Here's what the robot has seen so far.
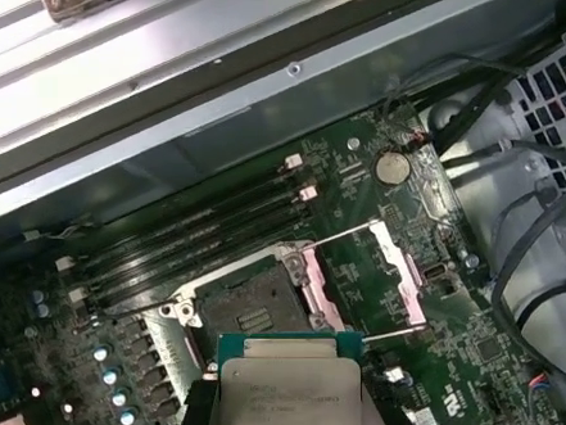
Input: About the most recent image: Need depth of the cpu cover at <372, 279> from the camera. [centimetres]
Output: Around 31.2 cm.
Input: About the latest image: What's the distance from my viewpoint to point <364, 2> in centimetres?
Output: Roughly 16.8 cm from the viewpoint.
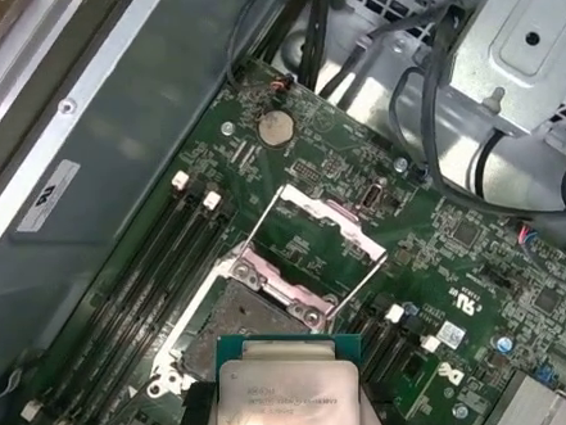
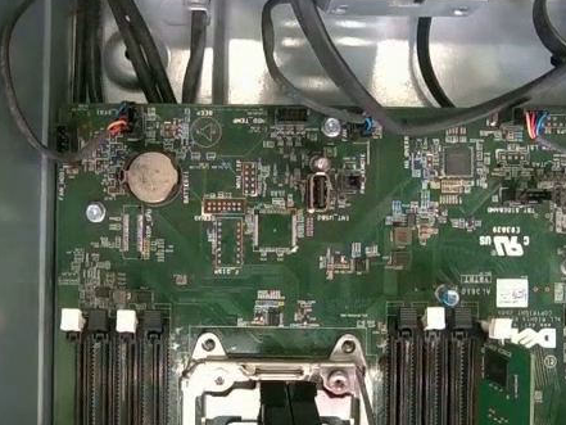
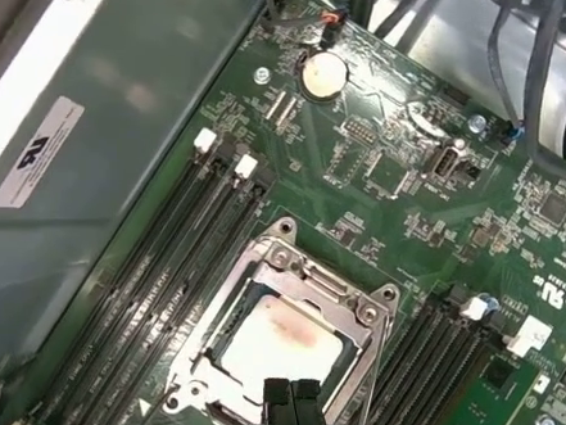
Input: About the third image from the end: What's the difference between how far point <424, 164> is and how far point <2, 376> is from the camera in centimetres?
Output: It's 3.8 cm farther away.
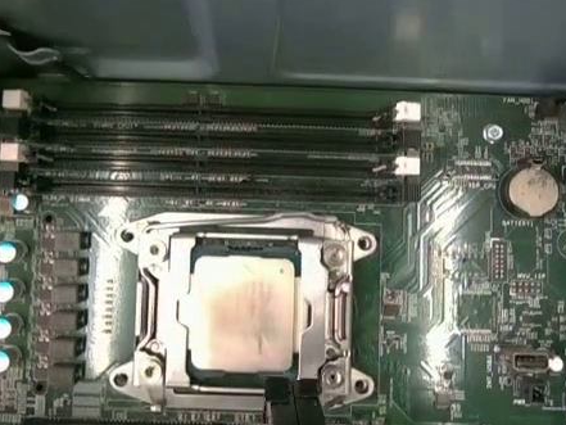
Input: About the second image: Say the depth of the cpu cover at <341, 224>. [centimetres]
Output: I'd estimate 28.8 cm.
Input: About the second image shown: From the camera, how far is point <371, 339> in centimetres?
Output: Roughly 28.3 cm from the viewpoint.
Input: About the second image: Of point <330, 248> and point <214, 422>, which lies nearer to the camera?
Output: Point <214, 422> is in front.
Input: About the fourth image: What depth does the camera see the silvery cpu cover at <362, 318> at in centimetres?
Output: About 22.5 cm from the camera.
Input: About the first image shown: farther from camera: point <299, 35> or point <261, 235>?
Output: Point <261, 235>, I'd say.
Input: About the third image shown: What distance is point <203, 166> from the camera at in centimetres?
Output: I'd say 20.4 cm.
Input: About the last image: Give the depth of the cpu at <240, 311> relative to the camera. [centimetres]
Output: Estimated at 19.3 cm.
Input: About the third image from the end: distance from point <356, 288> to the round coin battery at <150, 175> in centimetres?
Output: Around 9.3 cm.
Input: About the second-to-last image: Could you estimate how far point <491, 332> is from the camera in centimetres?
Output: Roughly 22.5 cm from the viewpoint.
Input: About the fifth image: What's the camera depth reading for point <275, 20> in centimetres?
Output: It's 15.3 cm away.
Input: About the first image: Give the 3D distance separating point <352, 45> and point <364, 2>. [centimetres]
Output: Around 1.5 cm.
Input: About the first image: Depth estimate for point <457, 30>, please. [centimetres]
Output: Maybe 23.6 cm.
